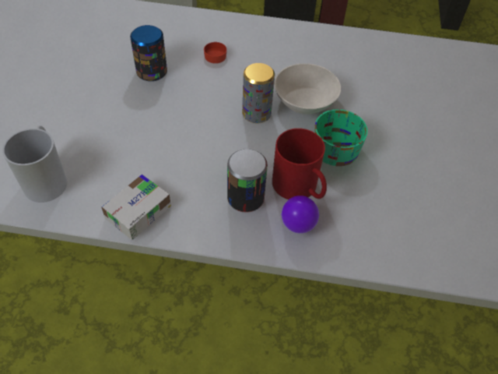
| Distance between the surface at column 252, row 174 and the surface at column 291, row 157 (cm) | 16 cm |
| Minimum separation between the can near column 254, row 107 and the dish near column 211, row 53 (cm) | 16 cm |
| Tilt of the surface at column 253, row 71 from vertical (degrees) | 90 degrees |
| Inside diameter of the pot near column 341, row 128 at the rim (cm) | 10 cm |
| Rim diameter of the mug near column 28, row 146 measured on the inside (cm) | 8 cm |
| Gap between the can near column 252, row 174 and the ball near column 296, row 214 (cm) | 5 cm |
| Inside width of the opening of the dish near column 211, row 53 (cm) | 5 cm |
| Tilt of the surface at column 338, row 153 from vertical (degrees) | 4 degrees |
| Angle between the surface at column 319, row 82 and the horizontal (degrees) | 53 degrees |
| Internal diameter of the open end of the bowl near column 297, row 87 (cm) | 14 cm |
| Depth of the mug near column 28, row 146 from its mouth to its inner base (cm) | 11 cm |
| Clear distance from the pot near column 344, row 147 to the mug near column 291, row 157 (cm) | 3 cm |
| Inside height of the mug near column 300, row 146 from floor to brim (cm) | 11 cm |
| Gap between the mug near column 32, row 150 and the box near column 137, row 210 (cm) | 11 cm |
